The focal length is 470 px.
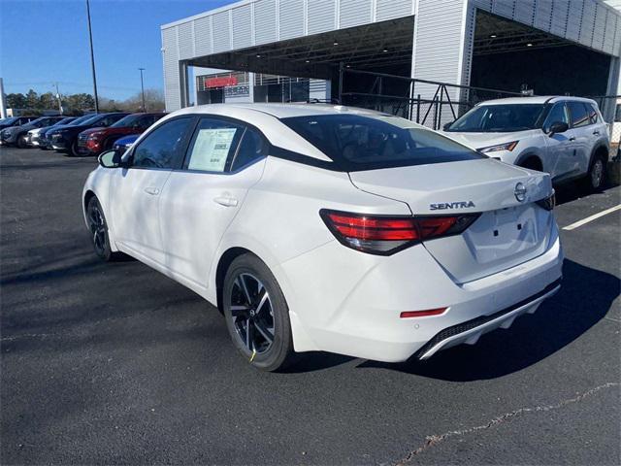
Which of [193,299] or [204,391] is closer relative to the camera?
[204,391]

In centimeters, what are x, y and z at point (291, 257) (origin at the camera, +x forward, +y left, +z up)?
(246, 10, -13)

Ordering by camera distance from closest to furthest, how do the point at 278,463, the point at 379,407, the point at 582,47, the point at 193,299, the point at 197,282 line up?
the point at 278,463 < the point at 379,407 < the point at 197,282 < the point at 193,299 < the point at 582,47

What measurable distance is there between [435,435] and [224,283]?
1528 mm

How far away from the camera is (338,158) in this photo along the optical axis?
2.69m

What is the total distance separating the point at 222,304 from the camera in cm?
320

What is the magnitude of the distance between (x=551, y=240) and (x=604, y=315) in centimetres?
123

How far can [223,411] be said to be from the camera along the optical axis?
2.58m

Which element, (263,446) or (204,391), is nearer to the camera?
(263,446)

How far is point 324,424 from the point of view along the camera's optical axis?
2473 mm

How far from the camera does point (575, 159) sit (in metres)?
8.12

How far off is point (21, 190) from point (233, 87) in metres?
34.7

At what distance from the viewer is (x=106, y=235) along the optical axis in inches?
190

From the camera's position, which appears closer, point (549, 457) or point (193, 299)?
point (549, 457)

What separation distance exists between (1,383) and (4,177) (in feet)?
38.9

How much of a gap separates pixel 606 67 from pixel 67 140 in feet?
91.7

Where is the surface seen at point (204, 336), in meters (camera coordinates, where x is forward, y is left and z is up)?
(3.43, 0.77, -0.75)

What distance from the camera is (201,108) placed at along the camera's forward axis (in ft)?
12.2

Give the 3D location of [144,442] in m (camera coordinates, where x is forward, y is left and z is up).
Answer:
(2.34, 0.82, -1.03)

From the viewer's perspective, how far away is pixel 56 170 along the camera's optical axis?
544 inches

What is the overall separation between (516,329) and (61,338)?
3.32m

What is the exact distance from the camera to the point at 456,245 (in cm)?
237

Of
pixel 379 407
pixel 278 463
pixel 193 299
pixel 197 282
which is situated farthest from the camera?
pixel 193 299
